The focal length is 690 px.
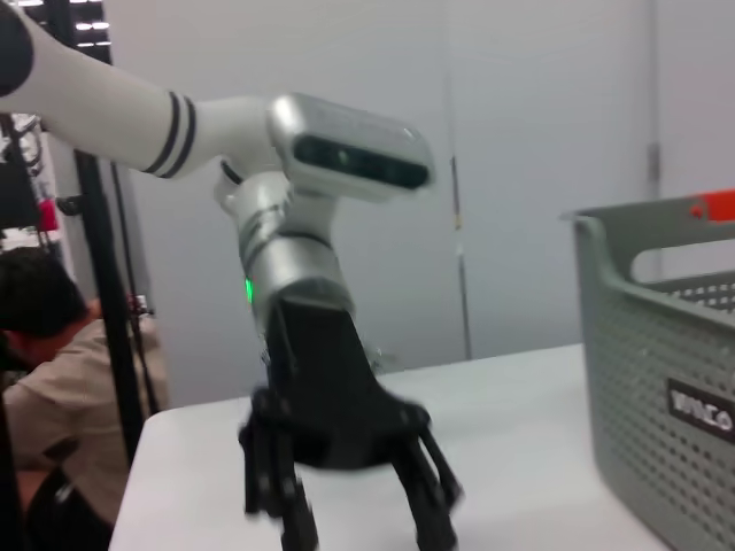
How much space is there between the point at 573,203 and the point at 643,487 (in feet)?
1.69

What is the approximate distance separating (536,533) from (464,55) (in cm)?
59.0

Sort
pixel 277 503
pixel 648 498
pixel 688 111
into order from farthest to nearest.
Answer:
pixel 688 111
pixel 648 498
pixel 277 503

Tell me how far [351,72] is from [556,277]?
1.214ft

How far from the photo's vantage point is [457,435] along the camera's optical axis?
0.62 metres

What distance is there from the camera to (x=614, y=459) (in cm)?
47.5

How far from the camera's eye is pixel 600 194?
35.06 inches

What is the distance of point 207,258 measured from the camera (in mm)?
887

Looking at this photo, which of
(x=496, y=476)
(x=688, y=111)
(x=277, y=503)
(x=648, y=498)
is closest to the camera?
(x=277, y=503)

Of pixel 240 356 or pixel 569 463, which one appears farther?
pixel 240 356

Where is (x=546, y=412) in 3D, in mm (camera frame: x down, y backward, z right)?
(125, -650, 160)

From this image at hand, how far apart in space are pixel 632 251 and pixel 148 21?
2.011 feet

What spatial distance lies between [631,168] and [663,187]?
0.162 ft

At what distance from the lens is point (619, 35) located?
2.785ft

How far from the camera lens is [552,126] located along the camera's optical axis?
87.4 centimetres

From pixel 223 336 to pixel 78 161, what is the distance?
393 millimetres

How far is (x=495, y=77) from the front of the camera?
0.86 metres

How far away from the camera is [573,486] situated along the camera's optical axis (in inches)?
20.19

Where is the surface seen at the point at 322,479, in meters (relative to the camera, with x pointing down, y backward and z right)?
(0.161, -0.562, -0.042)

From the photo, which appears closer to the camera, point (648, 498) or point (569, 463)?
point (648, 498)

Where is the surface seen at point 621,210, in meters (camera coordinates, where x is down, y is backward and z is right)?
(-0.051, -0.525, 0.186)

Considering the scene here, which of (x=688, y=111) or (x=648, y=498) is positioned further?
(x=688, y=111)

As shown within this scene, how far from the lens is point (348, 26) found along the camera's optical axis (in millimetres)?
840
